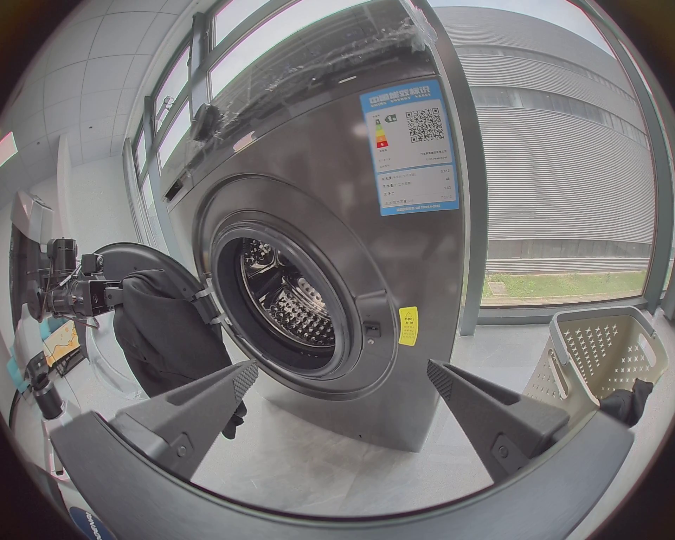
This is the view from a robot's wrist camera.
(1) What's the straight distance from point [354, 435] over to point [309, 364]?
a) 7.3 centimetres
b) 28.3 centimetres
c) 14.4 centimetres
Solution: b)
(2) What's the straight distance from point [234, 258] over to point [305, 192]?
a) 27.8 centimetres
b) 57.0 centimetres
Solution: a)
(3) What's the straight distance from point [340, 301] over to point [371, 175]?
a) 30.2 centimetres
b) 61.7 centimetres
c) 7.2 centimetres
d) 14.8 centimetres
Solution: d)
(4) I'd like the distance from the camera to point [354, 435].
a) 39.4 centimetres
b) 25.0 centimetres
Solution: a)
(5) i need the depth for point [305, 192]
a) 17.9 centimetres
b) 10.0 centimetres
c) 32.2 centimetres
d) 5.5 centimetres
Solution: a)
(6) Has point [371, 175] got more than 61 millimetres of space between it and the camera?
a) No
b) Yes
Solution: b)
